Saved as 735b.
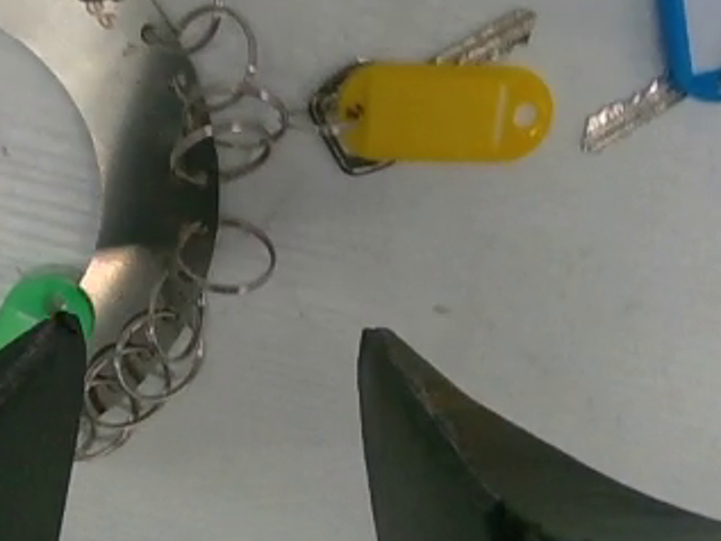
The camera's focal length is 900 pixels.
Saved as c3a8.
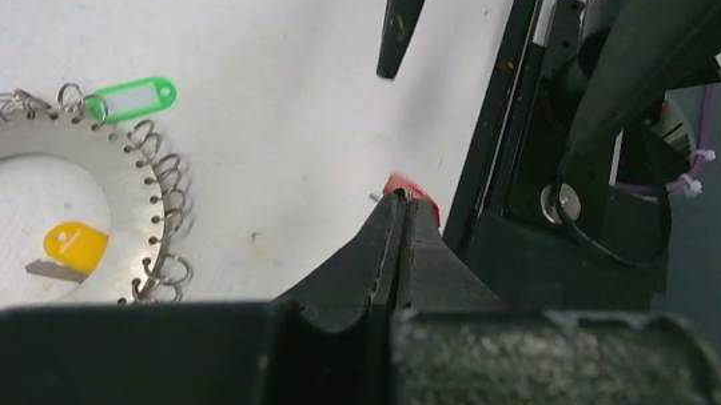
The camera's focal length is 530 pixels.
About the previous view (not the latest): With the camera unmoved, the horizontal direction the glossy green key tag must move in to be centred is right.
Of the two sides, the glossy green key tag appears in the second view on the left.
